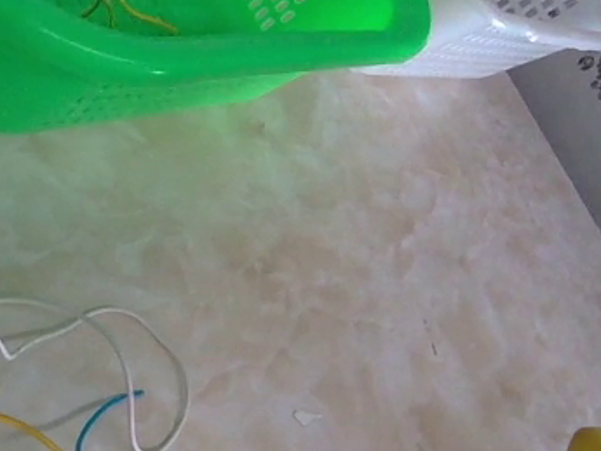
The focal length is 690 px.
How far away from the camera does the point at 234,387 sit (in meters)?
0.280

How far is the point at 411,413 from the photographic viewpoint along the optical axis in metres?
0.350

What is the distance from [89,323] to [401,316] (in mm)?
188

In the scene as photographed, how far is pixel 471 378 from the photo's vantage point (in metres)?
0.400

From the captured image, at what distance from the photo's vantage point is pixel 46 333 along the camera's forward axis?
23.2 centimetres

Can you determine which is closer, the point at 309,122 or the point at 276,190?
the point at 276,190

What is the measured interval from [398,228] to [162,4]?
0.187 m

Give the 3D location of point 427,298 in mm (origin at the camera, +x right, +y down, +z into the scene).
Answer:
(71, 42, 405)

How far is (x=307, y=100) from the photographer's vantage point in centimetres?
41.4

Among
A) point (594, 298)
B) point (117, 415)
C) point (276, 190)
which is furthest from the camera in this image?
point (594, 298)

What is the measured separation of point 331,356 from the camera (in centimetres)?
32.8

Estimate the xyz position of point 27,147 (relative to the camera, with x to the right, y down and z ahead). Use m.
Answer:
(-0.108, -0.031, 0.260)

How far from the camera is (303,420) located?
0.980 ft

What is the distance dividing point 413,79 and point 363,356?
257 mm

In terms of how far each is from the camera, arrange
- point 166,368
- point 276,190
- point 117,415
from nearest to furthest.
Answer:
point 117,415 < point 166,368 < point 276,190

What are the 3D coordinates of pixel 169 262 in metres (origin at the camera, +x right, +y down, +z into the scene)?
(-0.055, 0.015, 0.285)

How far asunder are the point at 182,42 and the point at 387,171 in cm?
25.6

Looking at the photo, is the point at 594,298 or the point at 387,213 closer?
the point at 387,213

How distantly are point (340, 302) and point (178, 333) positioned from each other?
0.103 meters

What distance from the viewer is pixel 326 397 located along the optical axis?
0.314 metres

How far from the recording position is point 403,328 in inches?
14.84

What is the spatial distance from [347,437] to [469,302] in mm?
156

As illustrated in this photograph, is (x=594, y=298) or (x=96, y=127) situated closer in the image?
(x=96, y=127)
